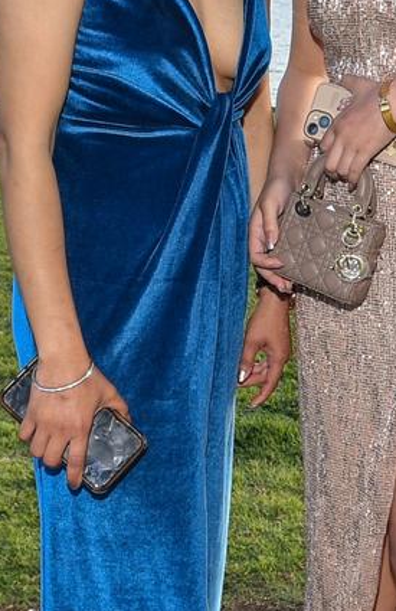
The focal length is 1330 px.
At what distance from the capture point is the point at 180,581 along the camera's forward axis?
2807mm

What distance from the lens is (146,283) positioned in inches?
107

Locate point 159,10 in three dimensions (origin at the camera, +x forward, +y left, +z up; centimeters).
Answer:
(260, 7, 57)

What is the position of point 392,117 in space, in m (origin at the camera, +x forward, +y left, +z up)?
(2.75, -0.40, 0.39)

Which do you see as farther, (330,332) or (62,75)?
(330,332)

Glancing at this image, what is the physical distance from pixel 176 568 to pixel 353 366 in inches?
23.7

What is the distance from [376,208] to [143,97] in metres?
0.58

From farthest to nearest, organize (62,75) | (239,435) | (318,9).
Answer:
1. (239,435)
2. (318,9)
3. (62,75)

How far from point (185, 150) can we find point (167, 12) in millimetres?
280

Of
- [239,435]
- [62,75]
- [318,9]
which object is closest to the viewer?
[62,75]

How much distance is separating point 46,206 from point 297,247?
1.91 feet

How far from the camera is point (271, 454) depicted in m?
6.14

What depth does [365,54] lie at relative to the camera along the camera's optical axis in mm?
2908

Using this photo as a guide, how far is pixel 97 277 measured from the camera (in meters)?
2.69

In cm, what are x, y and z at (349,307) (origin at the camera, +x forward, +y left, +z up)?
(287, -33, 0)

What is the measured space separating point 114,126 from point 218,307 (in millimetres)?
447

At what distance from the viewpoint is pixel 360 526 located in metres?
3.04

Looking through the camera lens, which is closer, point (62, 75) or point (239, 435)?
point (62, 75)

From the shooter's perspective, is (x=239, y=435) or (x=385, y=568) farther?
(x=239, y=435)

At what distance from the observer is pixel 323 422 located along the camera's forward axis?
3.08 m

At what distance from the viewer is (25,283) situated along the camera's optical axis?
2.58 m

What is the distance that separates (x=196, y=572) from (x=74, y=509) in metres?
0.31

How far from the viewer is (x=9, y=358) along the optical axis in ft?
24.7
